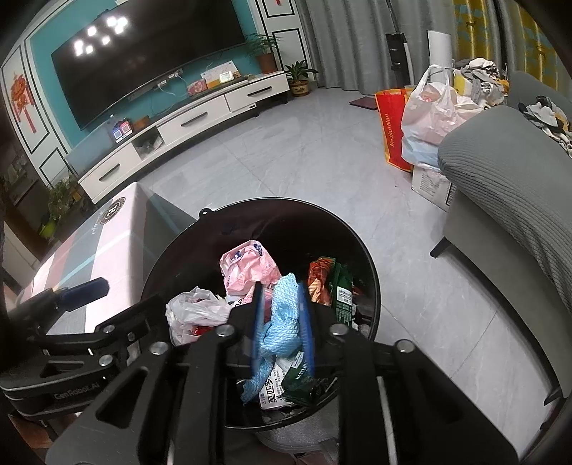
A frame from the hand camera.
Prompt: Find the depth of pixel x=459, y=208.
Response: approx. 15.5 inches

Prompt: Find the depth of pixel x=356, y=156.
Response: approx. 39.9 inches

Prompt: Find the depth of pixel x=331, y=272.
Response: approx. 7.8 inches

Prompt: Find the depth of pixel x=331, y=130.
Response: approx. 49.9 inches

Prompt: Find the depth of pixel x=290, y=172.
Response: approx. 40.7 inches

